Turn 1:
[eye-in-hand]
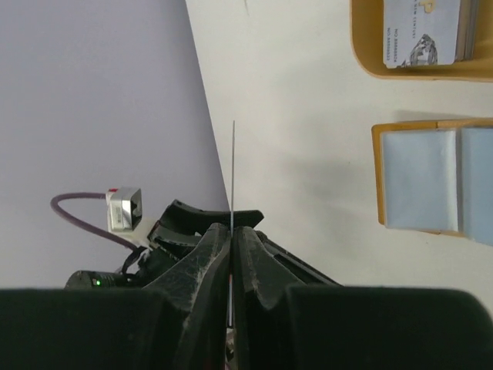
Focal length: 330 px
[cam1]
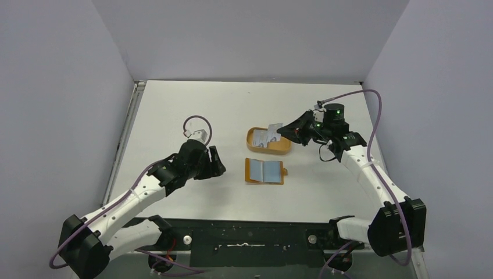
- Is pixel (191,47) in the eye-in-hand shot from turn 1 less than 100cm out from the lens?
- Yes.
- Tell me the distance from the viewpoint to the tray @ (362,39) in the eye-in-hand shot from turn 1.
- 29.1cm.
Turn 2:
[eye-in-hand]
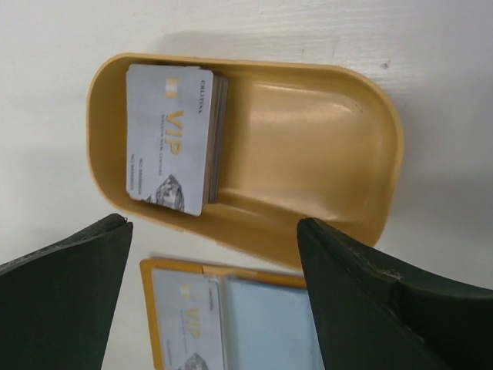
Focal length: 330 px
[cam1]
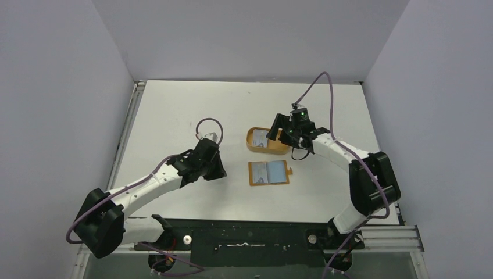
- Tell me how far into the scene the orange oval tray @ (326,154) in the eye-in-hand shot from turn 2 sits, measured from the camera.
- 19.8cm.
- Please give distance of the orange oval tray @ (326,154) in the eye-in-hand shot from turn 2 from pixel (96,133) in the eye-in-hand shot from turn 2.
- 15.1cm.
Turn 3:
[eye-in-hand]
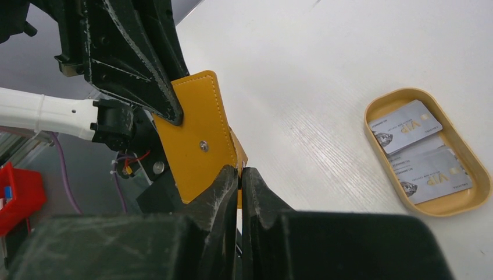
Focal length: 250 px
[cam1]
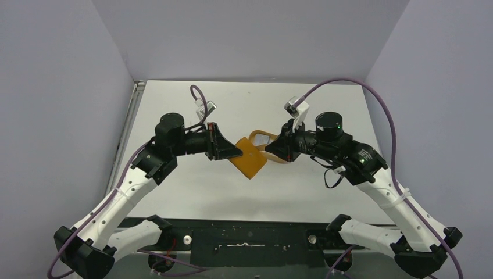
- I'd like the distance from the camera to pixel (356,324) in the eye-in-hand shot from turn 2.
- 9.1cm.
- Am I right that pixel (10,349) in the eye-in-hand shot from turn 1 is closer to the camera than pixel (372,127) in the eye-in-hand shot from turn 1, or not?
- Yes.
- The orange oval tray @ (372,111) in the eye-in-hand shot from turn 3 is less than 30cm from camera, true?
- No.
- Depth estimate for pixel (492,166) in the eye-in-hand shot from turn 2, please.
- 16.9cm.
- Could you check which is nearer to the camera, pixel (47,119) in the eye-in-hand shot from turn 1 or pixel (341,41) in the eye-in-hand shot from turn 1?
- Pixel (341,41) in the eye-in-hand shot from turn 1.
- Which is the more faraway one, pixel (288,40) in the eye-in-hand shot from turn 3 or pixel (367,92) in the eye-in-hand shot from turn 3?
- Pixel (288,40) in the eye-in-hand shot from turn 3.
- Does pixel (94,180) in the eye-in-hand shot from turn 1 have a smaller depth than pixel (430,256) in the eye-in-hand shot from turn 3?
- No.
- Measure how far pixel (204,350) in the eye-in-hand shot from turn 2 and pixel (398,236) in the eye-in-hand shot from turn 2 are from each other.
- 16.6cm.
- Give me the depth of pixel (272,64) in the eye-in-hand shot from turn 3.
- 53.8cm.
